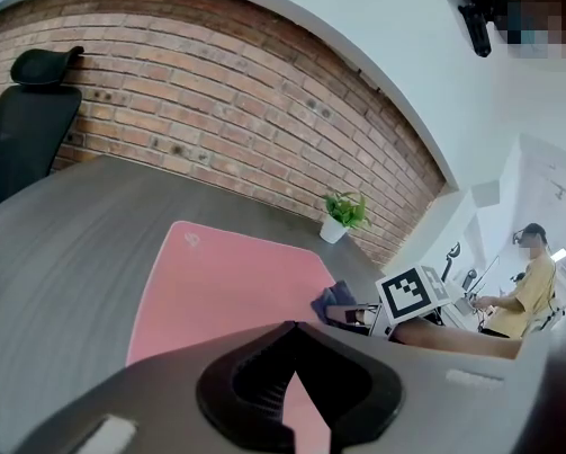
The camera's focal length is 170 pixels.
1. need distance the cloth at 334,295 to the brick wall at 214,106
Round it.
69 cm
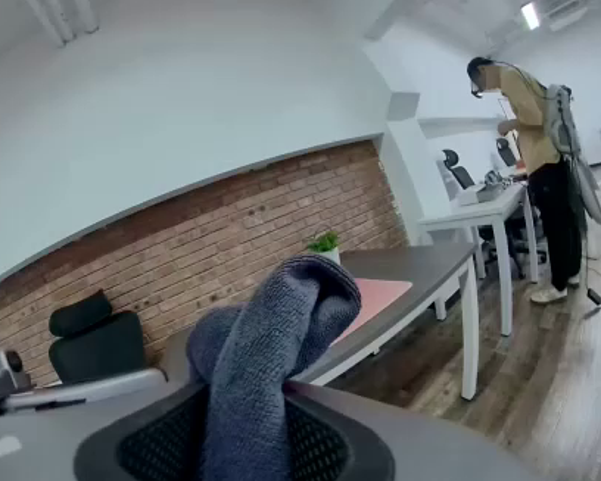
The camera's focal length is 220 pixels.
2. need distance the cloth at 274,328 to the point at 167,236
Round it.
117 cm
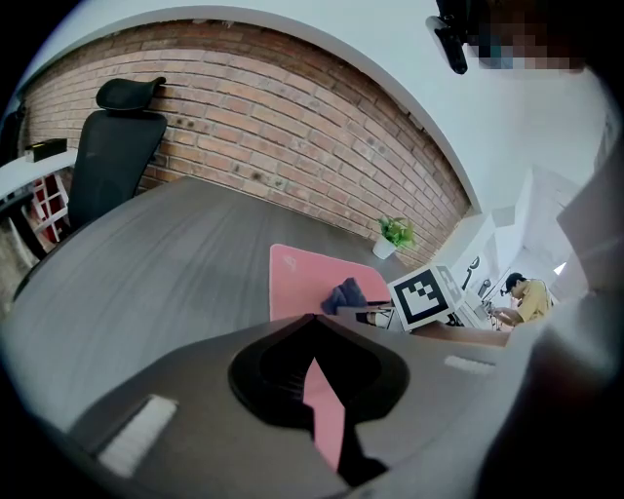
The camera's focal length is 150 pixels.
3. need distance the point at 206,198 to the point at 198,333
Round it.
43 cm
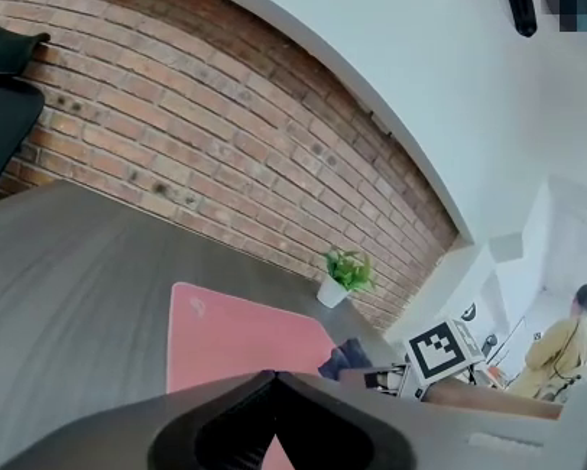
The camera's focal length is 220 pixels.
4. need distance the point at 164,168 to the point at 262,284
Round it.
46 cm
